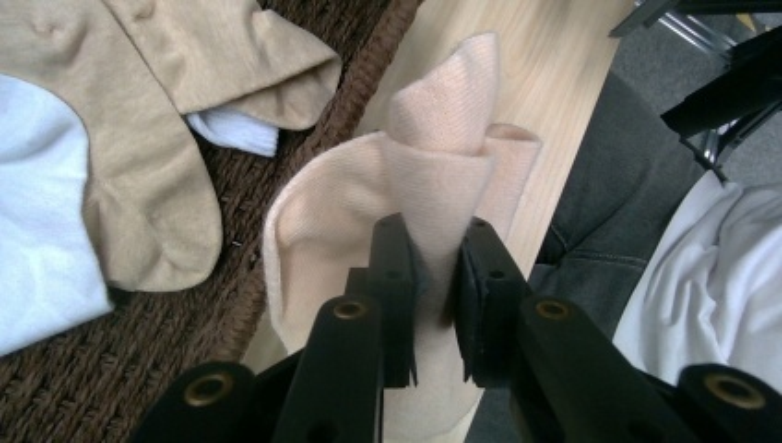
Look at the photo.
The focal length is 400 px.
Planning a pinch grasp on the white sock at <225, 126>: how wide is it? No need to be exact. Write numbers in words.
Two centimetres
